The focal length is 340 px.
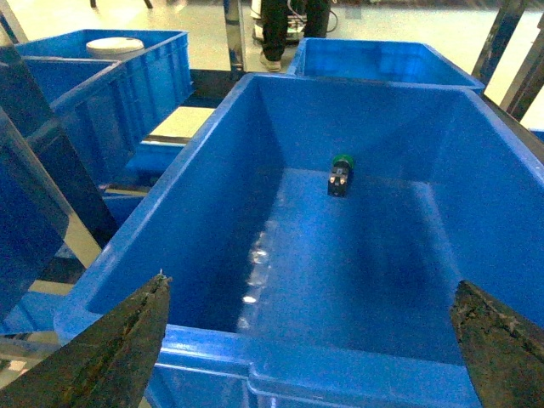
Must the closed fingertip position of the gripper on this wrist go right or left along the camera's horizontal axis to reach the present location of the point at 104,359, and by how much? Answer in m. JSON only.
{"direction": "left", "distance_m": 0.045}

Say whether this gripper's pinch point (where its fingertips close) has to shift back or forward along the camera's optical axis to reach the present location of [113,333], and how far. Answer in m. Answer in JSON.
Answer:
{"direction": "back", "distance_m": 0.028}

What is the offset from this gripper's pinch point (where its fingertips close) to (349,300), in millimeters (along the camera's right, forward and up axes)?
(79, 319, -87)

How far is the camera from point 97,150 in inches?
21.46

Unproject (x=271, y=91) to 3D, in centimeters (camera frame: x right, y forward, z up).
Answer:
(-1.1, 56.2, 19.9)

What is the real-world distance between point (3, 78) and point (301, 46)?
69.8 cm

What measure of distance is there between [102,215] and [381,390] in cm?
31.9

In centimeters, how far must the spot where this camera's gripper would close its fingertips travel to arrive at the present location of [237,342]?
9.2

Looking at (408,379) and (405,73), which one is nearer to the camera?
(408,379)

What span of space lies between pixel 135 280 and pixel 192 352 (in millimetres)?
96

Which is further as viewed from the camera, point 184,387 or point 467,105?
point 467,105

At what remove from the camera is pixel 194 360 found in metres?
0.172

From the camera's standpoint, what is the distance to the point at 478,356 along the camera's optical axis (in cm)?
8.7

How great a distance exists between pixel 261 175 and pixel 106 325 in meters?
0.559

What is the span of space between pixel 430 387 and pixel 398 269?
0.317 m

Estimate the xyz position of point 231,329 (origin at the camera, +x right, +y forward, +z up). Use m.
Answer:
(-0.053, 0.387, -0.134)

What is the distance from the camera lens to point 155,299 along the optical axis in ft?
0.293

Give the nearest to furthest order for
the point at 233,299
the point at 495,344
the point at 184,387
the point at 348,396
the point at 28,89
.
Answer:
the point at 495,344 → the point at 348,396 → the point at 184,387 → the point at 28,89 → the point at 233,299

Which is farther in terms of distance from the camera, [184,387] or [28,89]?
[28,89]

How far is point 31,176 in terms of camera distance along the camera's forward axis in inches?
11.00

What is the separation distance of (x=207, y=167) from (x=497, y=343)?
33.2 cm

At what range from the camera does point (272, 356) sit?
0.558 ft

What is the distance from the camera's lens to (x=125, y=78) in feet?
2.070

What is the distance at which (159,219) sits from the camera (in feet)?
0.900

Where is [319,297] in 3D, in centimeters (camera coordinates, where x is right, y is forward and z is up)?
(5.1, 42.3, -10.7)

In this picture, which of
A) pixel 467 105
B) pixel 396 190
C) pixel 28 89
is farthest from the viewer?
pixel 396 190

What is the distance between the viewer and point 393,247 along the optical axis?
0.491 m
